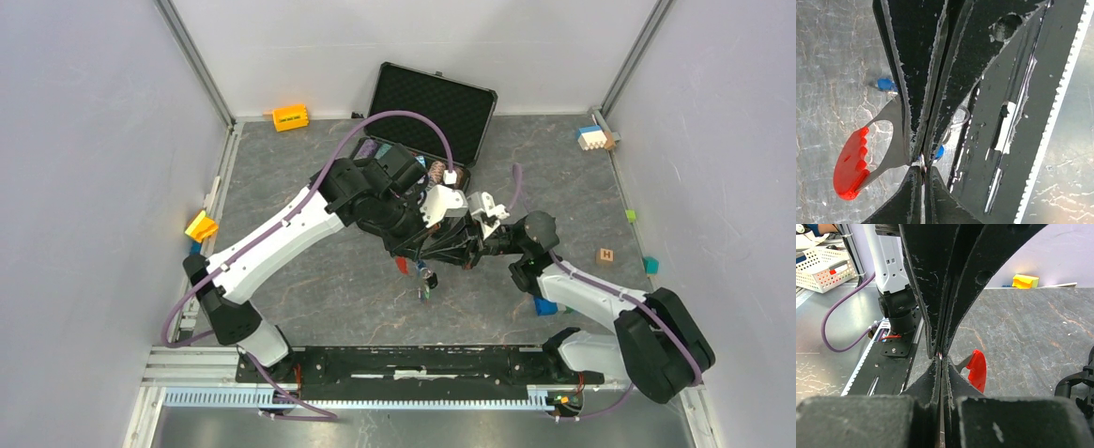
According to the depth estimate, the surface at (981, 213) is 44.2 cm from the camera.
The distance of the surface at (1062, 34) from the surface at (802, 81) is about 33.4 cm.
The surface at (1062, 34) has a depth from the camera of 41.0 cm.
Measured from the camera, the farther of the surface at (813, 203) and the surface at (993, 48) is the surface at (813, 203).
